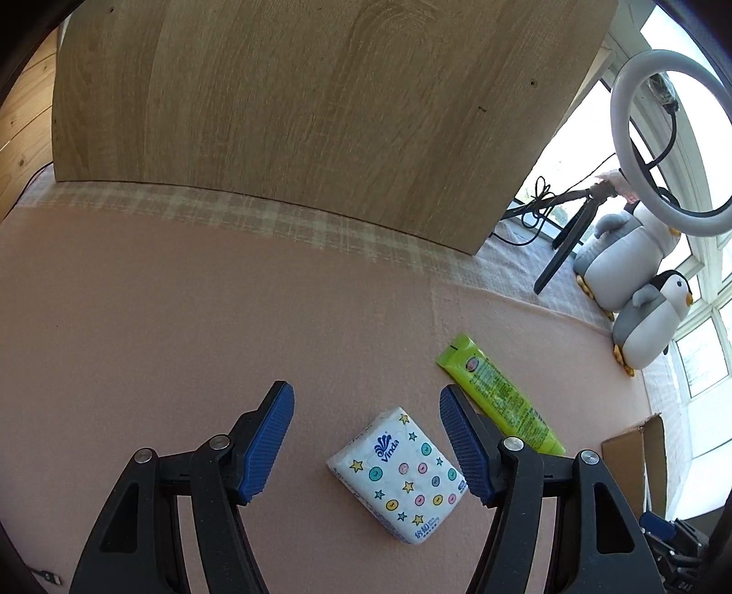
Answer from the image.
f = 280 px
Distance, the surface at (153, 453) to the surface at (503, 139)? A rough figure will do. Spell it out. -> Thirty-two centimetres
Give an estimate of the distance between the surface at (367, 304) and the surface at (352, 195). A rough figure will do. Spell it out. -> Eleven centimetres
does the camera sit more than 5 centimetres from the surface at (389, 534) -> Yes
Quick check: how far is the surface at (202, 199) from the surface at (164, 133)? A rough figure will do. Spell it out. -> Eight centimetres
